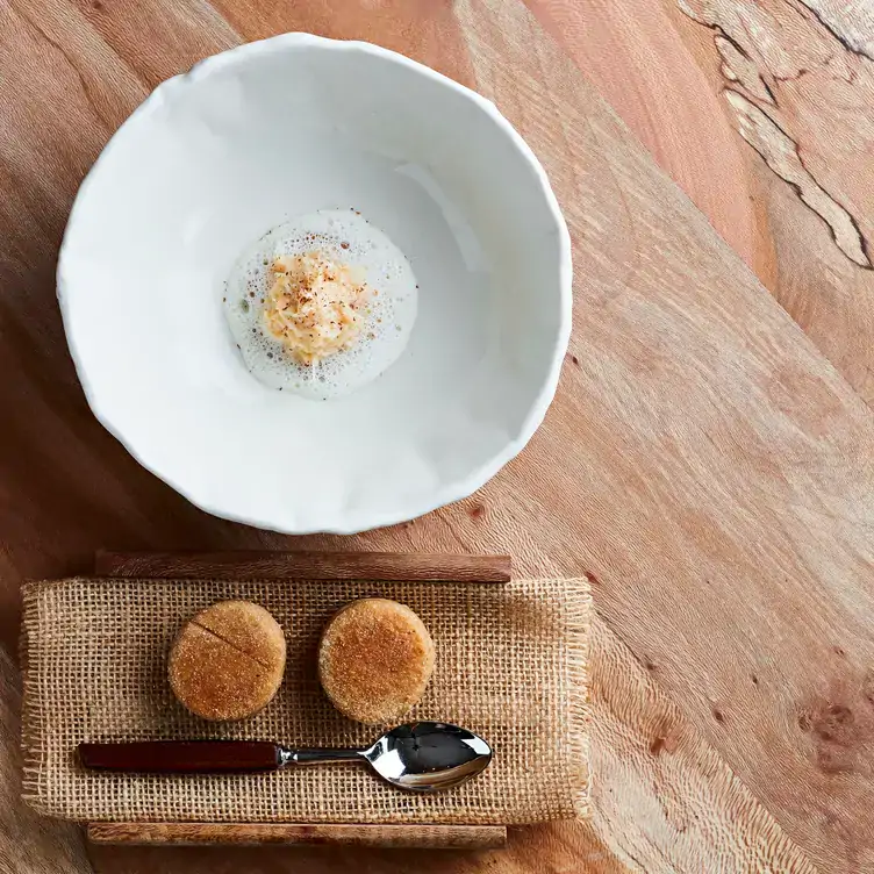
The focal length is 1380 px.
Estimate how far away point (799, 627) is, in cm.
65.9
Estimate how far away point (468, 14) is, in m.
0.643
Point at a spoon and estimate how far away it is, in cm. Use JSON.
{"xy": [386, 757], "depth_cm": 62.9}
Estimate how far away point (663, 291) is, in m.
0.650
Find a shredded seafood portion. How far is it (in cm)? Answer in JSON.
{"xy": [315, 306], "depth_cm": 63.5}
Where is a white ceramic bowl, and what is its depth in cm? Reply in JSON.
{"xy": [281, 173], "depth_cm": 64.7}
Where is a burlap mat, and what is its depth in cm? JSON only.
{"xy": [468, 686], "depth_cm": 63.4}
